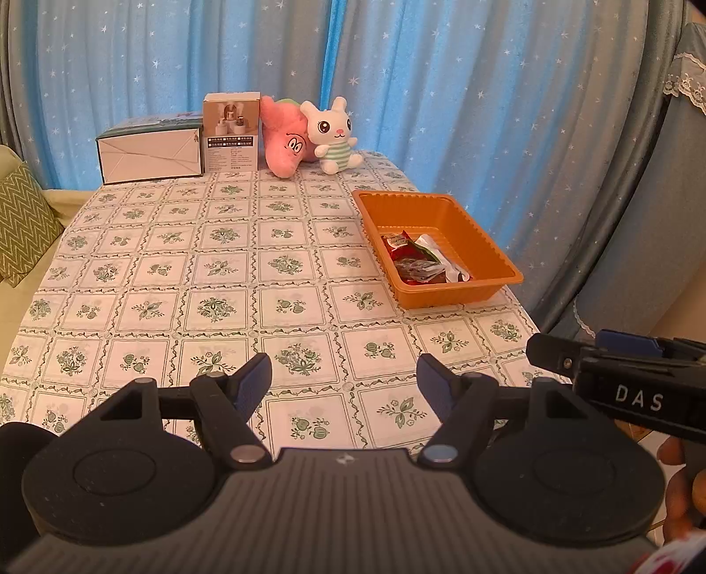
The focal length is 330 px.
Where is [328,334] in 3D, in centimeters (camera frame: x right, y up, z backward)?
(-2.0, -6.9, -40.9)

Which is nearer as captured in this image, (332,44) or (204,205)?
(204,205)

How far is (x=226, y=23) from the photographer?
710 millimetres

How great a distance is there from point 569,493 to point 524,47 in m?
1.149

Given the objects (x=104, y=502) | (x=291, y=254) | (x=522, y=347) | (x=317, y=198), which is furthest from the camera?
(x=317, y=198)

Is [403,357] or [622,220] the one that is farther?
[622,220]

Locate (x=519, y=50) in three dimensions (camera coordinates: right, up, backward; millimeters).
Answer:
(540, 705, -730)

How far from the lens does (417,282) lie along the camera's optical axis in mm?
468

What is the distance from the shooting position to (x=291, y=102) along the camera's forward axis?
73.4 centimetres

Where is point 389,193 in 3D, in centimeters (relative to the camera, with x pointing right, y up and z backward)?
(8.5, 16.2, -60.3)

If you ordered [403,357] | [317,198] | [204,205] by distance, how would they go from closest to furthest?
[403,357], [204,205], [317,198]

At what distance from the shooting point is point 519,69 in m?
0.779

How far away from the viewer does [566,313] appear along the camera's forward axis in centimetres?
120.8

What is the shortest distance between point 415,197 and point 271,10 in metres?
0.719

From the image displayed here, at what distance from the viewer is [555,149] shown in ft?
3.142

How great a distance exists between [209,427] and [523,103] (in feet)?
3.881

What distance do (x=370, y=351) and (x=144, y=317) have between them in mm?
300

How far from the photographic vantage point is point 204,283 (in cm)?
44.6

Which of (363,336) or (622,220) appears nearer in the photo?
(363,336)

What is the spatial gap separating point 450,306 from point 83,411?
20.18 inches

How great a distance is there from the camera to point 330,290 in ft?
1.547

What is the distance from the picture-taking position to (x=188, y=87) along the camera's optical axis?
2.829 ft

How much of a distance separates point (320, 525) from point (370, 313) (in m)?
0.405
